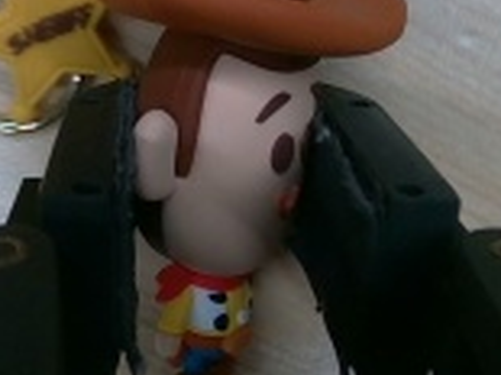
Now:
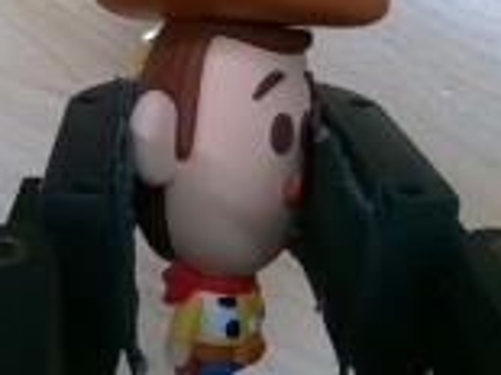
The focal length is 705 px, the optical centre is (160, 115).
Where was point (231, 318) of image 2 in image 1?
moved
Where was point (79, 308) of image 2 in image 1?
on the gripper
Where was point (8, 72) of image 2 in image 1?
out of view
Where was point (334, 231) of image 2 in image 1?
on the gripper
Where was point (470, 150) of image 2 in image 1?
out of view
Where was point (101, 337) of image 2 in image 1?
on the gripper
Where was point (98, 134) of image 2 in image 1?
on the gripper
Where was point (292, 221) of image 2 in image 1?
on the gripper
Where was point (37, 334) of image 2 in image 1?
on the gripper
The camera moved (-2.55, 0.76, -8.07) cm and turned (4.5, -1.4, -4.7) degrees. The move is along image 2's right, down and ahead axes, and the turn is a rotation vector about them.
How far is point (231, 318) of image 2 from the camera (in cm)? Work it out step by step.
In image 1: it moved, so can't triangulate
Depth ≈ 9.0 cm
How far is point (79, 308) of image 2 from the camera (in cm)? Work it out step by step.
In image 1: it moves with the camera, so can't triangulate
Depth ≈ 7.8 cm
